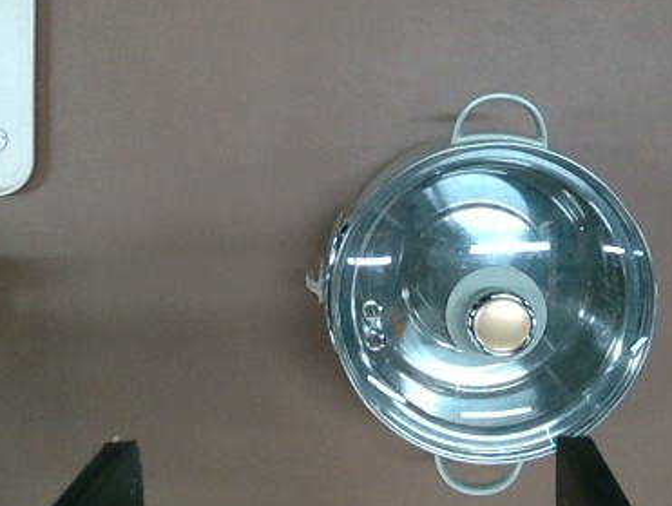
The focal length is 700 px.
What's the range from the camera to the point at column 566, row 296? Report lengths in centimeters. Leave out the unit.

58.0

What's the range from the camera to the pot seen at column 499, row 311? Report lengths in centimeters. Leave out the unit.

46.6

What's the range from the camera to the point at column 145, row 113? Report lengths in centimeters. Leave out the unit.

64.6

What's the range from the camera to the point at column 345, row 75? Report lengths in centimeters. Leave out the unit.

62.4

